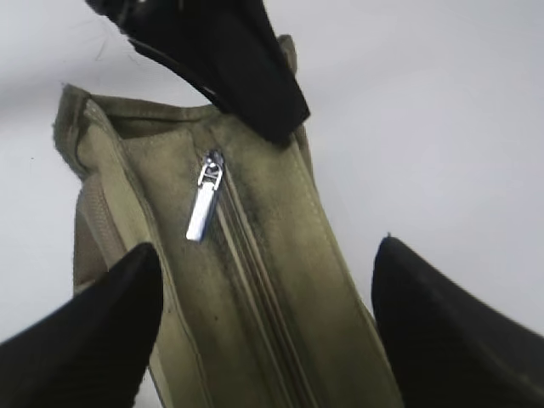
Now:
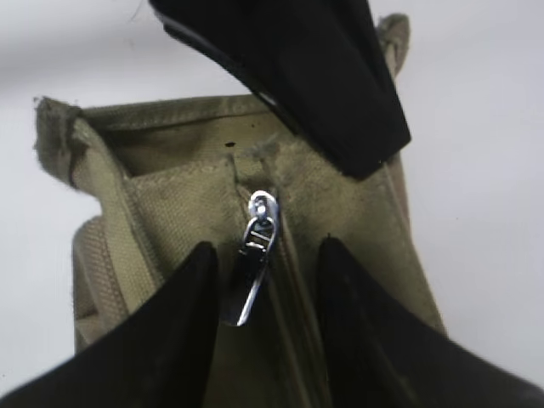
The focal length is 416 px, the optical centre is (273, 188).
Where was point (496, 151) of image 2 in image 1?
[417, 147]
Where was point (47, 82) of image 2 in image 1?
[23, 117]
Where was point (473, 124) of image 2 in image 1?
[396, 126]
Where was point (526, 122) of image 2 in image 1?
[439, 122]
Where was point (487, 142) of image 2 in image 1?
[409, 140]
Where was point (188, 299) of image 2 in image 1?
on the gripper
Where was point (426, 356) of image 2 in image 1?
on the gripper
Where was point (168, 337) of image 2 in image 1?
on the gripper
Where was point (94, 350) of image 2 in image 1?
on the gripper
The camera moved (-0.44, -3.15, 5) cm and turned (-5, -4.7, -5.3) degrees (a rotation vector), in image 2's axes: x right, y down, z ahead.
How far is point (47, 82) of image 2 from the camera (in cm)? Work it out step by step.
Match in image 1: (23, 117)
Lens distortion: small
With the camera's turn undone = (23, 117) rotated by (5, 4.7, 5.3) degrees = (72, 62)
Disparity in x = 72 - 47 = 25 px
Pixels from centre = 72 - 273 = -201 px
Depth = (focal length * move right - pixels from centre * move ahead) / disparity = (416 * (-0.44) - (-201) * 5) / 25 = (-183.04 - (-1005)) / 25 = 821.96 / 25 = 32.9 cm
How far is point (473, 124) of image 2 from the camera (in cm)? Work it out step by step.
Match in image 1: (396, 126)
Lens distortion: small
With the camera's turn undone = (396, 126) rotated by (5, 4.7, 5.3) degrees = (444, 100)
Disparity in x = 444 - 473 = -29 px
Pixels from centre = 444 - 273 = 171 px
Depth = (focal length * move right - pixels from centre * move ahead) / disparity = (416 * (-0.44) - 171 * 5) / (-29) = (-183.04 - 855) / (-29) = -1038.04 / (-29) = 35.8 cm
